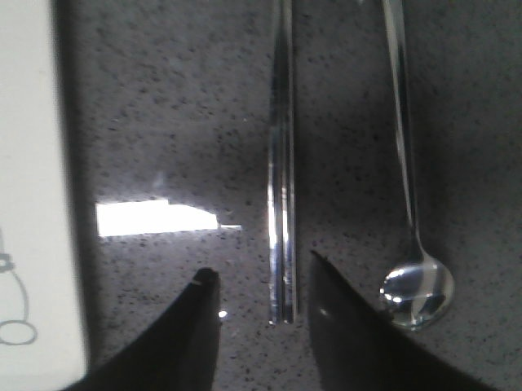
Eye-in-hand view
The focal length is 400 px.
- How far does the arm still need to advance before the fingertips are even with the spoon located at (418, 288)? I need it in inches.
- 2.8 inches
- sideways offset the spoon located at (418, 288) vs gripper
I need it in inches.
- right: 2.9 inches
